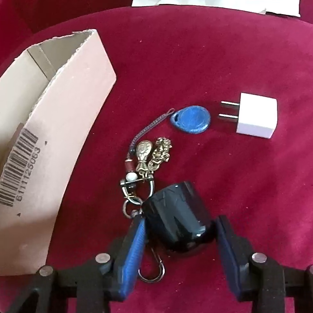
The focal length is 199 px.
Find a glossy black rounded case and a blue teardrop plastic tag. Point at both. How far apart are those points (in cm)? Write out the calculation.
Glossy black rounded case: pixel (178, 216), depth ≈ 10.9 cm
Blue teardrop plastic tag: pixel (191, 119), depth ≈ 16.2 cm
Difference across the image ≈ 6.8 cm
Depth difference = 16.2 - 10.9 = 5.3 cm
Total distance = √(difference across the image² + depth difference²) = √(6.8² + 5.3²) = 8.6 cm
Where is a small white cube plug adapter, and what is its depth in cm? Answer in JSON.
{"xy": [257, 119], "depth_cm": 13.5}
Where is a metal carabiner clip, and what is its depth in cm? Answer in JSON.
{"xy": [150, 271], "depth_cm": 12.9}
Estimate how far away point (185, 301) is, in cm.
11.9
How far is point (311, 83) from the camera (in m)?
0.169
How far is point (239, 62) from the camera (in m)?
0.186
